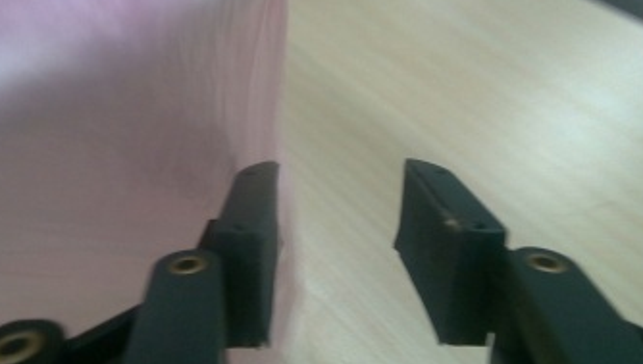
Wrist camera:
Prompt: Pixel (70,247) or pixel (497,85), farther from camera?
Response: Pixel (497,85)

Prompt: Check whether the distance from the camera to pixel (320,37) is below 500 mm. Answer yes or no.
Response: Yes

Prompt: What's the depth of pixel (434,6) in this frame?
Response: Approx. 328 mm

